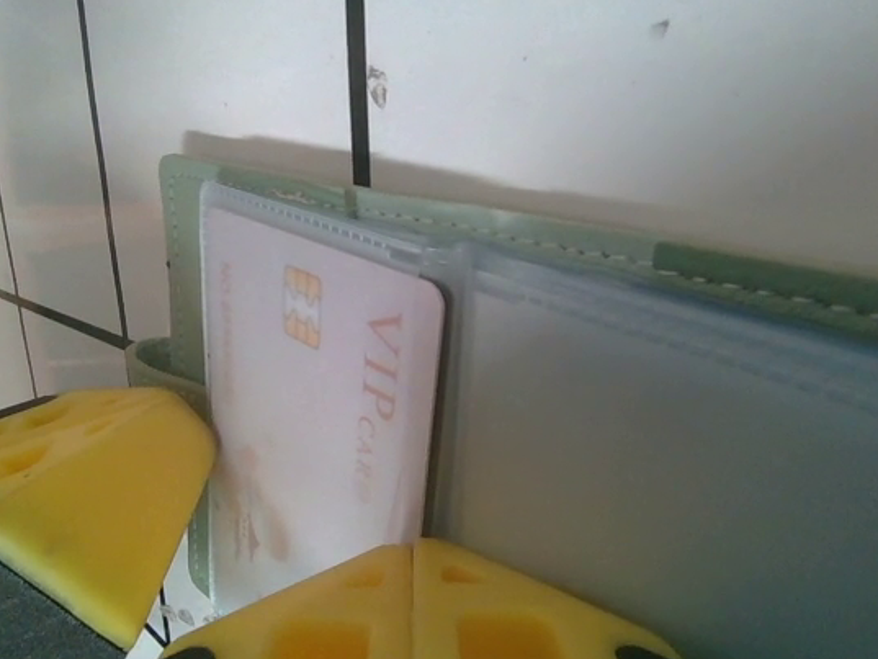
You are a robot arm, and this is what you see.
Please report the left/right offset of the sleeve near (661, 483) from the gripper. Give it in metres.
0.027 metres to the right
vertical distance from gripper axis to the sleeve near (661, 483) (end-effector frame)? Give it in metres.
0.026 metres up
